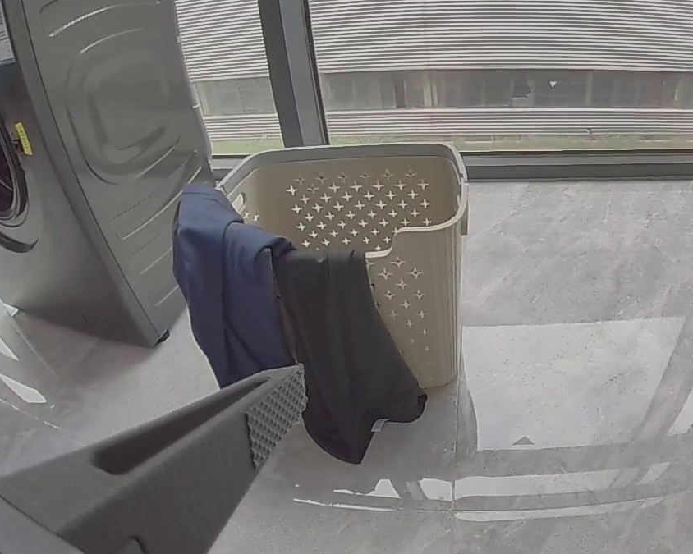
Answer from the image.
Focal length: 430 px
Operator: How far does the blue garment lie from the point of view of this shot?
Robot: 57.3 centimeters
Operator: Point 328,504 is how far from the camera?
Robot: 64.3 centimeters
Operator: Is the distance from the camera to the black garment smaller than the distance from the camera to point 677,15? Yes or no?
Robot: yes
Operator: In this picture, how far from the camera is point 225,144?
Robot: 149.0 centimeters
